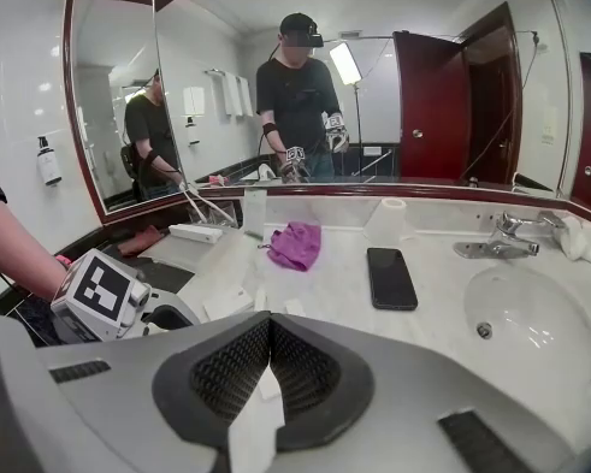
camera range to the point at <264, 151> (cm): 185.1
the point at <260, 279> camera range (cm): 38.6
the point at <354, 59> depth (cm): 132.5
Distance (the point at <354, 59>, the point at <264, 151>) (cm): 138.0
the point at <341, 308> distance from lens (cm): 31.4
